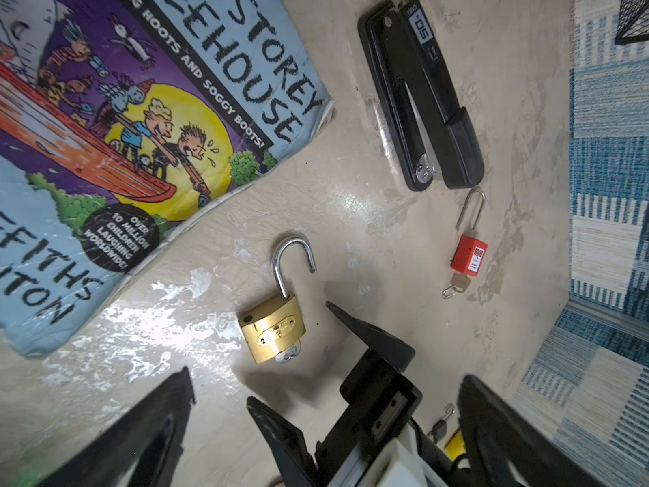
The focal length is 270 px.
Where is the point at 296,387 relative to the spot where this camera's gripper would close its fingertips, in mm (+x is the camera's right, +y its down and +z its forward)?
(-27, 86, 180)

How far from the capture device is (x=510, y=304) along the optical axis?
0.549m

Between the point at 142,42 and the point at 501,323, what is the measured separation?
0.659 meters

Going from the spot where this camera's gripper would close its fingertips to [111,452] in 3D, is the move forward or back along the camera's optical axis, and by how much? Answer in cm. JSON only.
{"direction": "back", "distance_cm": 3.0}

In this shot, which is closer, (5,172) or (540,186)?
(5,172)

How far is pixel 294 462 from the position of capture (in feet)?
0.679

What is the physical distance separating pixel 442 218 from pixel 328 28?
231mm

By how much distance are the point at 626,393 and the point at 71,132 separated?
1124mm

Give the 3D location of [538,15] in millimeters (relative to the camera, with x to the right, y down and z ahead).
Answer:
(264, -262, 328)

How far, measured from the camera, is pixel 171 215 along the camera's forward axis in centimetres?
14.2

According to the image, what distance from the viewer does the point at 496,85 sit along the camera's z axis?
1.046ft

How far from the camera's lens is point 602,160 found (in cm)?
51.8

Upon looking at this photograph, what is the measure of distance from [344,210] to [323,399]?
0.198 m

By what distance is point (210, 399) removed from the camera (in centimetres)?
22.5

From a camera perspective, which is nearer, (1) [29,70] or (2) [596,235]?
(1) [29,70]

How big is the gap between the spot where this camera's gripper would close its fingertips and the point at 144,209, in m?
0.117

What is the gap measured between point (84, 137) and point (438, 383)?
1.711ft

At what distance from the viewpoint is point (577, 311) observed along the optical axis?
83.8 cm

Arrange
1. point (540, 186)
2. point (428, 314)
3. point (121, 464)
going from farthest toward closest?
point (540, 186) > point (428, 314) > point (121, 464)

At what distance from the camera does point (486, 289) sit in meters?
0.465

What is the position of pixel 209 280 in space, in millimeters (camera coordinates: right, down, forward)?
(-82, 24, 195)

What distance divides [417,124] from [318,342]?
0.212m

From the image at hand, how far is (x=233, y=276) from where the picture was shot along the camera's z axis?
204 mm

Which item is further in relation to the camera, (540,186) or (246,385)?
(540,186)

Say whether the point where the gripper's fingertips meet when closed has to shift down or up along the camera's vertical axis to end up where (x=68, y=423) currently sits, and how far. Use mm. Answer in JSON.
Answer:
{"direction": "down", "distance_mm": 56}

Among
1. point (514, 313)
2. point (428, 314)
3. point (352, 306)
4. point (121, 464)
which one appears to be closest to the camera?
point (121, 464)

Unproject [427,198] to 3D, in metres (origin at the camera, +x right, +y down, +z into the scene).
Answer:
(0.115, -0.048, 0.305)
